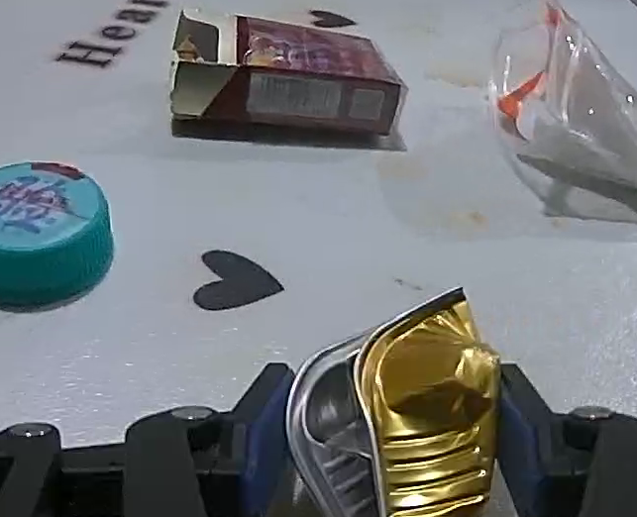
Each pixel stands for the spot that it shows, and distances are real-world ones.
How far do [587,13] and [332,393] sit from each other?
465 millimetres

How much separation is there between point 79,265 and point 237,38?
132 millimetres

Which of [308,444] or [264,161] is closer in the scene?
[308,444]

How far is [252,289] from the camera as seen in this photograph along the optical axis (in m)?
0.21

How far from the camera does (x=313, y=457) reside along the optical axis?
132 millimetres

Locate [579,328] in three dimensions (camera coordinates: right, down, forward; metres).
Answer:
(0.081, 0.023, 0.220)

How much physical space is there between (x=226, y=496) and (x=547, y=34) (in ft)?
0.74

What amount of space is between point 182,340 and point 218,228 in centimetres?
5.1

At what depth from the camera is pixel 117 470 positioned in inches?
3.83

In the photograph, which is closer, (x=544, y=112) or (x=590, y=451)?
(x=590, y=451)

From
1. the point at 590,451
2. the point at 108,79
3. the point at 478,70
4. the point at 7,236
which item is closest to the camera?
the point at 590,451

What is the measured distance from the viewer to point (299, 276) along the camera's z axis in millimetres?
221

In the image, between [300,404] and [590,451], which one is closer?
[590,451]

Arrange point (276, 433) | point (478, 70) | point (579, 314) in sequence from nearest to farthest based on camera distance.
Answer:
1. point (276, 433)
2. point (579, 314)
3. point (478, 70)

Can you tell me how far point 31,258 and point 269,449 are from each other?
102mm

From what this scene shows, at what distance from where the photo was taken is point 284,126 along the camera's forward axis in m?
0.29

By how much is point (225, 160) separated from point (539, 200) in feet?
0.40

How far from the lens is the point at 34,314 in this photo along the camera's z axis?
0.19 m

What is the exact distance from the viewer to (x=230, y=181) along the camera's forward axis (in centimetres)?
25.6

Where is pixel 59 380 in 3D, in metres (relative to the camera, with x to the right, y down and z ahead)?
(-0.065, 0.031, 0.175)

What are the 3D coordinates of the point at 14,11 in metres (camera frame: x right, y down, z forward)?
(-0.164, -0.127, 0.353)

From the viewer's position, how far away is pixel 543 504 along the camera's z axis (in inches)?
3.99

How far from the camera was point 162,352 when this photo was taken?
0.19 meters
